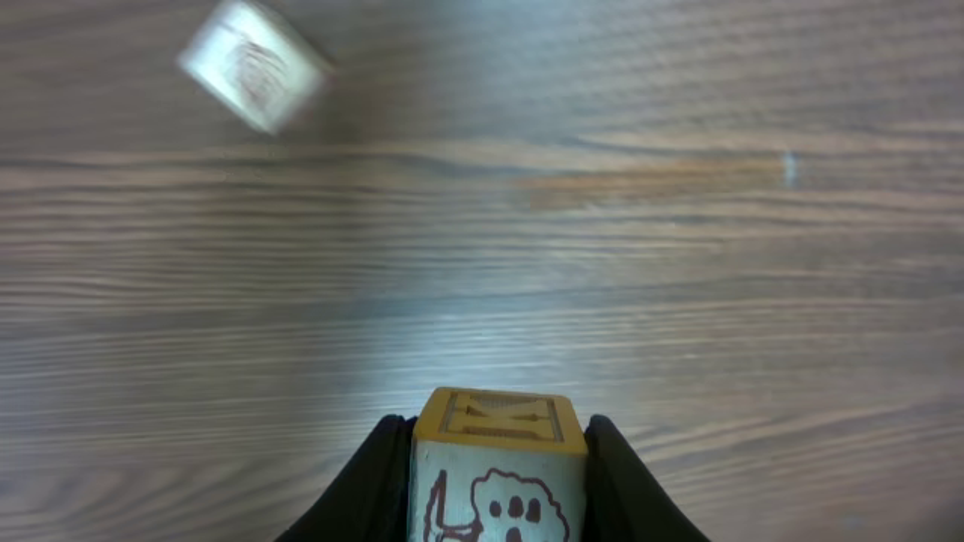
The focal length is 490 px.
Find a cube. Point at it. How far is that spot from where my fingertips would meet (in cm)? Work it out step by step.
Where the fingertips would meet: pixel (478, 445), depth ≈ 9.5 cm
Cube: pixel (500, 452), depth ≈ 7.7 cm
Ahead = object depth − fingertip depth = 7.7 − 9.5 = -1.8 cm
Right of the fingertips ≈ 0.4 cm
Down from the fingertips ≈ -0.5 cm
Straight-line distance = √(ahead² + right² + down²) = √((-1.8)² + 0.4² + (-0.5)²) = 1.9 cm
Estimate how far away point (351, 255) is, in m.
0.221
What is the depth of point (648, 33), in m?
0.195
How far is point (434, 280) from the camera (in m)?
0.230
